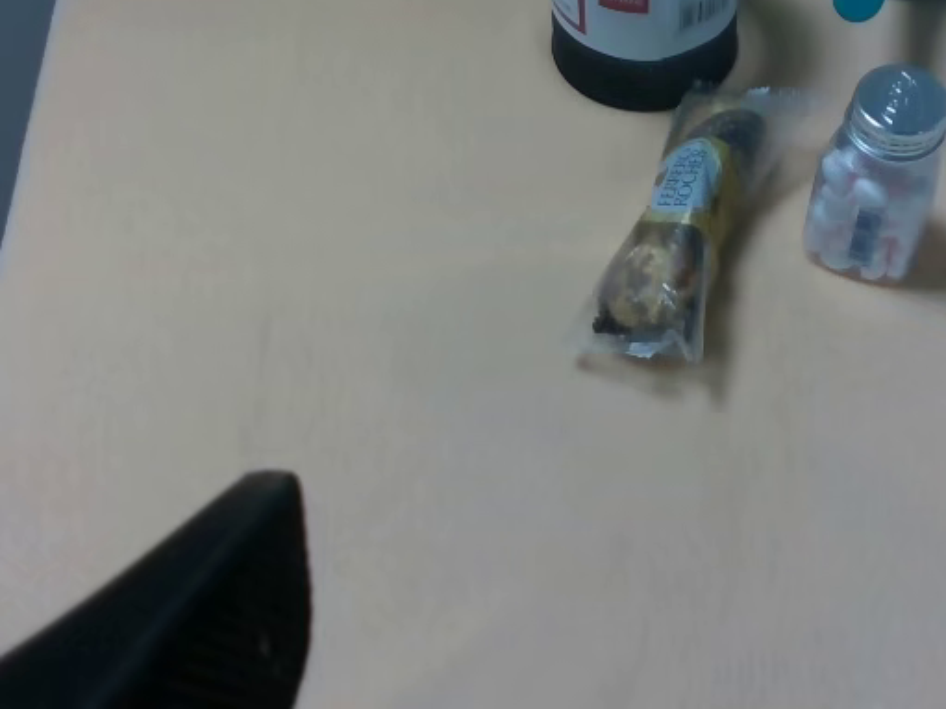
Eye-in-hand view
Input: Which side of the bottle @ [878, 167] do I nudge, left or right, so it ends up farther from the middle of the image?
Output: left
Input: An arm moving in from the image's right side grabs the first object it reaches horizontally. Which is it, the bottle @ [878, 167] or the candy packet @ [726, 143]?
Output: the bottle
